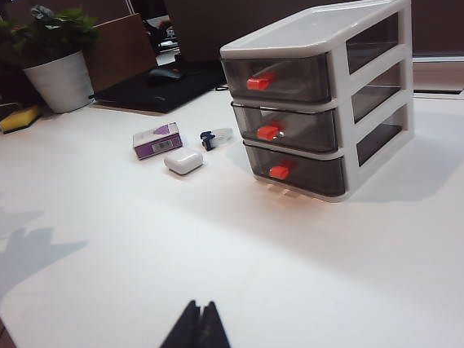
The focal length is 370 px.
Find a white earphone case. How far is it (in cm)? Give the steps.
Position in the image: (184, 163)
Edge pixels: (168, 168), (199, 152)
Size in the image = sqrt((199 - 168)^2 + (168 - 152)^2) = 35 px
Physical size ≈ 4.8 cm
Depth = focal length * physical size / size in the image = 370 * 4.8 / 35 = 50.7 cm
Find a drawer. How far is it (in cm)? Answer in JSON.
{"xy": [324, 91], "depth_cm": 31.4}
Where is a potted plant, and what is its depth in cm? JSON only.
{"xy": [54, 59], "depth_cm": 96.7}
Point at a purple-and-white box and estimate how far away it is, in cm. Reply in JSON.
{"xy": [156, 139], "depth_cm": 58.3}
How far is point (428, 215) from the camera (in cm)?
32.1
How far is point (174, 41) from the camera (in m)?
1.64
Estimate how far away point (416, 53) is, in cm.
65.0
